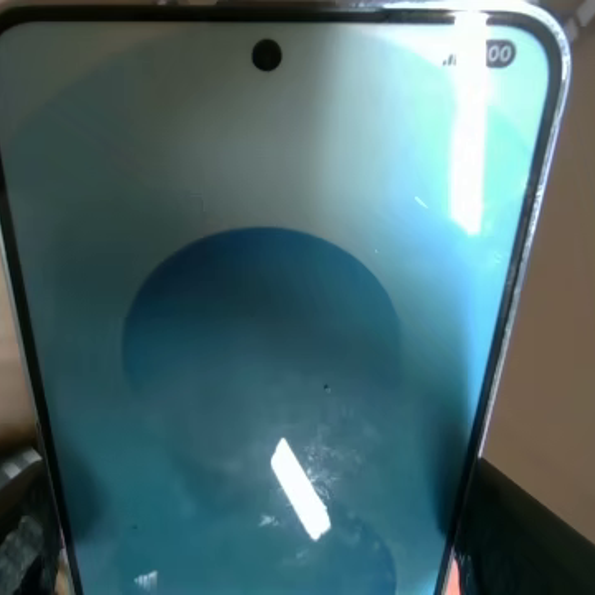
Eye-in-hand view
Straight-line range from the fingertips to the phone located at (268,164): 5.7 cm.
